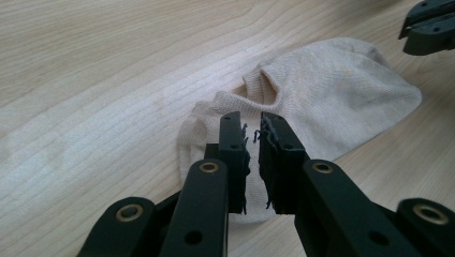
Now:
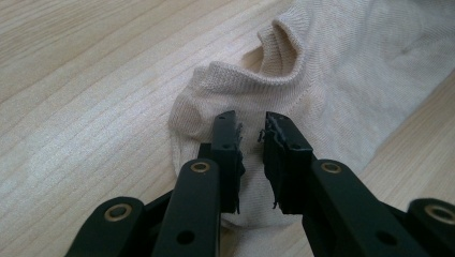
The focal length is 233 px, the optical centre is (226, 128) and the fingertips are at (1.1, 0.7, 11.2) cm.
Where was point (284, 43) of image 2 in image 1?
[266, 85]
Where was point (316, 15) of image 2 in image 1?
[292, 69]
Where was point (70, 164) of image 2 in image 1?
[93, 157]
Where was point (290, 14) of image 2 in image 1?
[272, 67]
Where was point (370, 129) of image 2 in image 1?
[320, 153]
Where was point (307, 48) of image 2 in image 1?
[284, 91]
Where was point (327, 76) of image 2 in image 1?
[298, 112]
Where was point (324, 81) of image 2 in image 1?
[295, 116]
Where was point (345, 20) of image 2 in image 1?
[315, 75]
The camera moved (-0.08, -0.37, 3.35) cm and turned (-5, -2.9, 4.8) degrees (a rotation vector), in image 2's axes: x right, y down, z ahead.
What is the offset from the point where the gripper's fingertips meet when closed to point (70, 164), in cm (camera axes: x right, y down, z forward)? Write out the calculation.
In image 1: (93, 157)
Lens distortion: small
Corrected for the turn = (93, 157) rotated by (5, 2.9, -4.8) degrees = (111, 146)
Disparity in x = 111 − 70 = 41 px
Pixels from centre = 111 − 226 = -115 px
Depth = (focal length × move right − pixels from centre × move ahead) ÷ disparity = (233 × (-0.08) − (-115) × 3.35) ÷ 41 = (-18.64 − (-385.25)) ÷ 41 = 366.61 ÷ 41 = 8.9 cm
Right of the camera = (x − centre x) × depth ÷ focal length = (70 − 226) × 8.9 ÷ 233 = -6.0 cm
Down from the camera = (y − centre y) × depth ÷ focal length = (164 − 128) × 8.9 ÷ 233 = 1.4 cm
Offset = (right, down, depth) − fingertips = (-6.0, 1.4, 8.9) − (1.1, 0.7, 11.2) = (-7.1, 0.7, -2.3) cm
If I closed now, would that point be between the fingertips? no
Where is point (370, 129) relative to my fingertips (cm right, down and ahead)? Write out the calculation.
In image 1: (320, 153)
Lens distortion: small
Corrected for the turn = (320, 153) rotated by (5, 2.9, -4.8) degrees = (335, 124)
Disparity in x = 335 − 370 = -35 px
Pixels from centre = 335 − 226 = 109 px
Depth = (focal length × move right − pixels from centre × move ahead) ÷ disparity = (233 × (-0.08) − 109 × 3.35) ÷ (-35) = (-18.64 − 365.15) ÷ (-35) = -383.79 ÷ (-35) = 11.0 cm
Right of the camera = (x − centre x) × depth ÷ focal length = (370 − 226) × 11.0 ÷ 233 = 6.8 cm
Down from the camera = (y − centre y) × depth ÷ focal length = (129 − 128) × 11.0 ÷ 233 = 0.0 cm
Offset = (right, down, depth) − fingertips = (6.8, 0.0, 11.0) − (1.1, 0.7, 11.2) = (5.7, -0.7, -0.2) cm
If I closed now, would that point be between the fingertips? no
